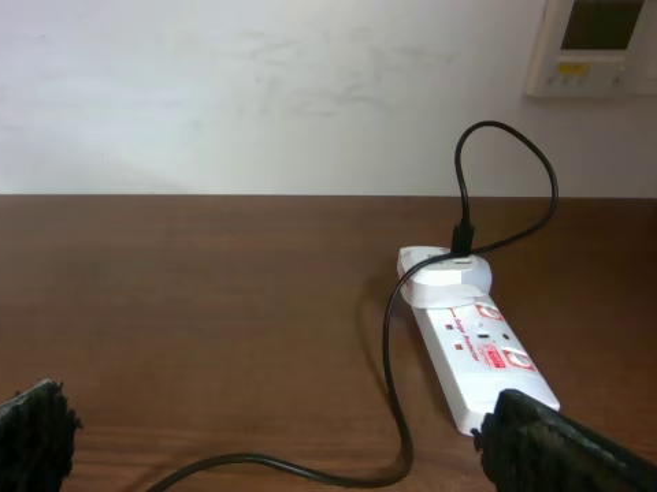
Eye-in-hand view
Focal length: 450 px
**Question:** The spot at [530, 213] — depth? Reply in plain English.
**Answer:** Approximately 61.8 centimetres.

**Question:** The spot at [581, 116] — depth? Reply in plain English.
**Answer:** Approximately 61.9 centimetres.

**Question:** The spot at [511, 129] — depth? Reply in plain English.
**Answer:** Approximately 61.6 centimetres.

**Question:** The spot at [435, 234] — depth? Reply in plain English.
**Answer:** Approximately 54.7 centimetres.

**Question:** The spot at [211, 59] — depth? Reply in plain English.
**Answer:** Approximately 52.7 centimetres.

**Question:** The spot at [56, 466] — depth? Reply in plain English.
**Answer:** Approximately 8.5 centimetres.

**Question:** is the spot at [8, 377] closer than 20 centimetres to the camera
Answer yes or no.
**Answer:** no

